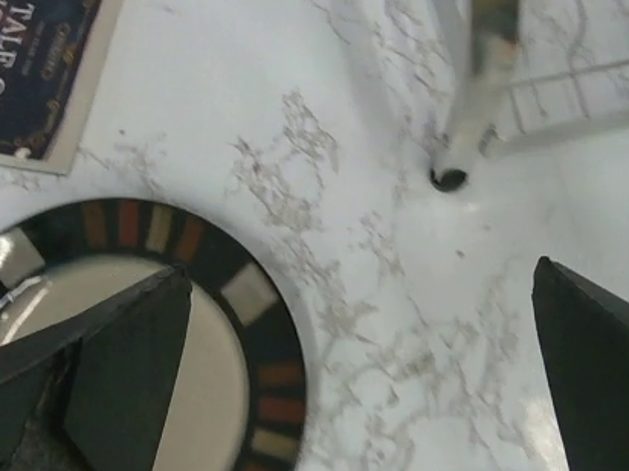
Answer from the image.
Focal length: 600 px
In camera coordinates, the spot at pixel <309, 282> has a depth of 0.357 m.
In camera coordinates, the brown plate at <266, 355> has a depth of 0.331 m.
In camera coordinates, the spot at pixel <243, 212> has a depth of 0.369 m.
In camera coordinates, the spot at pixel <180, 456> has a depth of 0.334 m.
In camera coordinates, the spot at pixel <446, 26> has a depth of 0.382 m.
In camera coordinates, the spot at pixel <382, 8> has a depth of 0.389 m.
